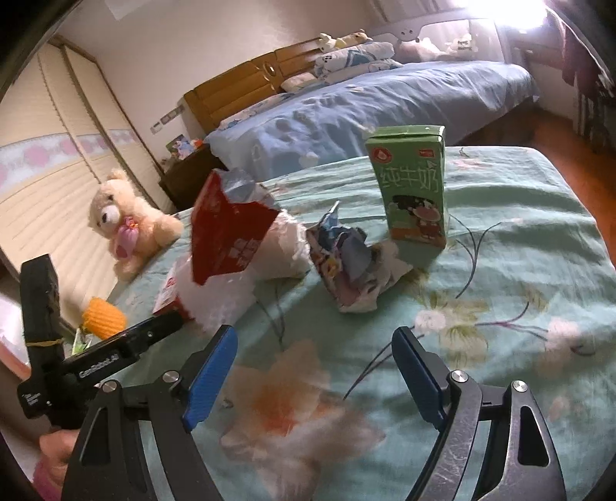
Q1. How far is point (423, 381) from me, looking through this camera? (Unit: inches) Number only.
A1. 2.9

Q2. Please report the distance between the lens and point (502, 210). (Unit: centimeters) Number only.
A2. 15.0

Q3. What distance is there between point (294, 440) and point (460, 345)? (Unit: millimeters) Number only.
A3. 109

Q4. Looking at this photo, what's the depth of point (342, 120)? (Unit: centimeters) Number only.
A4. 41.9

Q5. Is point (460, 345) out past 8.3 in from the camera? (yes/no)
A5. No

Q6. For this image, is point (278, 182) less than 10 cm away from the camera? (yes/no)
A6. No

